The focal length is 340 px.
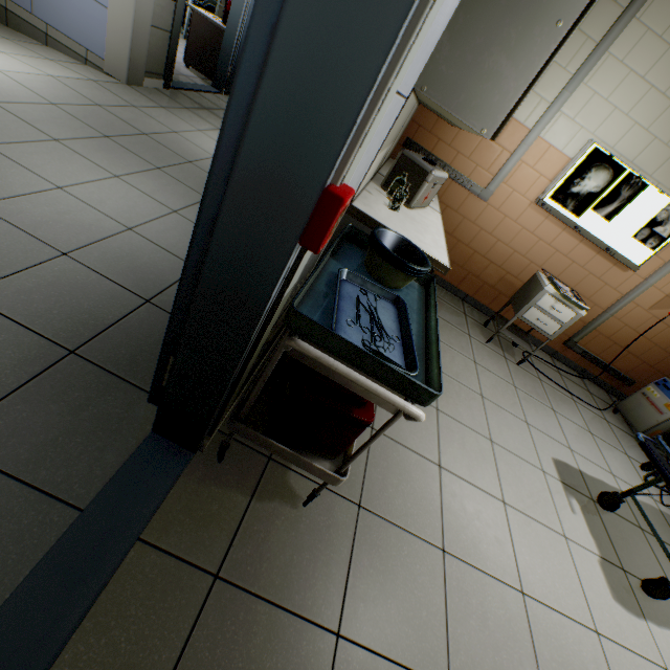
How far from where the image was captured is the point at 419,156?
2338mm

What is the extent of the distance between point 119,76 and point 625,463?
281 inches

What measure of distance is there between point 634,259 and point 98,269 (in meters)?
5.04

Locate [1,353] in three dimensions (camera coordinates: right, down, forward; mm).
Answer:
(-1339, 74, 1346)

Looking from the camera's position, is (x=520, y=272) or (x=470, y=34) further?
(x=520, y=272)

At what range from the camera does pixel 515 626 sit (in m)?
1.59

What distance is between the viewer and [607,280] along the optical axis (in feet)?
13.1

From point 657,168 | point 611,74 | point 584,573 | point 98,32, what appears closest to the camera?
point 584,573

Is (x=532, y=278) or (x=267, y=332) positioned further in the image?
(x=532, y=278)

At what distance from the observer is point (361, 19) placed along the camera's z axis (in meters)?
0.57

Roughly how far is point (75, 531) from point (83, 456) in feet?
0.87

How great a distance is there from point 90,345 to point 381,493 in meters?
1.59

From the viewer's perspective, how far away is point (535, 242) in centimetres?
395

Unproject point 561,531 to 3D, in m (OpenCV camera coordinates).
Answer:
(1.51, 1.31, 2.23)

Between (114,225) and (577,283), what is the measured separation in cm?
480

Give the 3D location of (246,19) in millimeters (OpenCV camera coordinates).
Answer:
(-1436, -5123, 5438)

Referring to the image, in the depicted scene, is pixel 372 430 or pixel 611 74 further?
pixel 611 74

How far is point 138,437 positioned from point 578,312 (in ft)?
12.7

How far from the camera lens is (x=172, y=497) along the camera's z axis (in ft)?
4.21

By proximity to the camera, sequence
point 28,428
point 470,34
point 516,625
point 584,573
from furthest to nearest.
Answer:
point 584,573 → point 516,625 → point 470,34 → point 28,428

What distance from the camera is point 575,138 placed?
3.37 metres

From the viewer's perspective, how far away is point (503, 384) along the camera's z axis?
10.9 feet

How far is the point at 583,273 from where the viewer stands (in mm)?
4020
